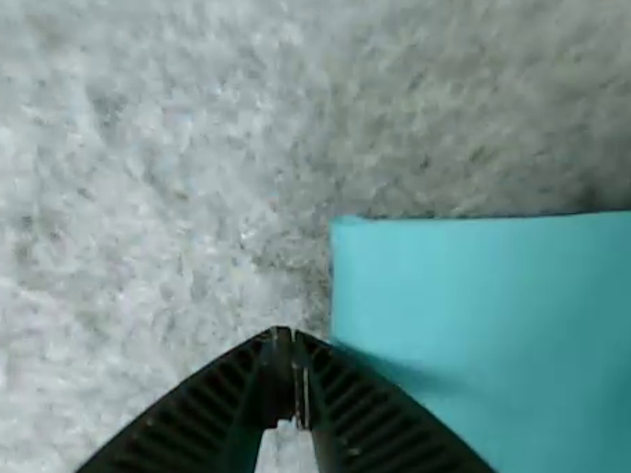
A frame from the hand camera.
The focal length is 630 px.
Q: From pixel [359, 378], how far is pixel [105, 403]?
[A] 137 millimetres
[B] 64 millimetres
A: B
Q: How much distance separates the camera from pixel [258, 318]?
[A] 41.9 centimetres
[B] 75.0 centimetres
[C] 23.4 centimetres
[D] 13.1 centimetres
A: D
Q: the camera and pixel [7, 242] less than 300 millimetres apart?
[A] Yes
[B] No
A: A
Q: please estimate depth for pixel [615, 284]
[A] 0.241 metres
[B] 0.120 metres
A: B
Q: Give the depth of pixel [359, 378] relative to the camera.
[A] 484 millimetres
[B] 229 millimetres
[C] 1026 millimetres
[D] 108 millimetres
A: D
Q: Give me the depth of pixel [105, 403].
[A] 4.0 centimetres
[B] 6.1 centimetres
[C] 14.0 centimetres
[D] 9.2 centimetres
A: C
